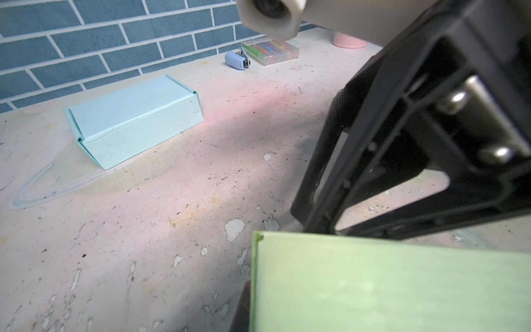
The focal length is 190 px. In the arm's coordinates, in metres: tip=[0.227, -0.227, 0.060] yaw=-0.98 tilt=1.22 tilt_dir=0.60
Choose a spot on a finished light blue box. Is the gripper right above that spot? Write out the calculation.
Finished light blue box: at (122, 122)
Where the gripper would land: (256, 289)
Gap right in the picture ≈ -0.165 m
Gap up in the picture ≈ 0.180 m
Picture right, in the arm's axes = (cos(yaw), sin(yaw)) = (cos(-0.98), sin(-0.98)) = (0.557, -0.830)
Picture up, in the arm's axes = (-sin(yaw), cos(yaw)) = (0.830, 0.557)
Move = gap right × picture right + gap up × picture up = -0.165 × (0.557, -0.830) + 0.180 × (0.830, 0.557) = (0.057, 0.237) m
New position = tip + move = (0.227, -0.227) + (0.057, 0.237) = (0.284, 0.010) m
Distance to move = √(0.057² + 0.237²) = 0.244 m
Lined up (within 0.02 m)? 0.244 ≥ 0.02, so no
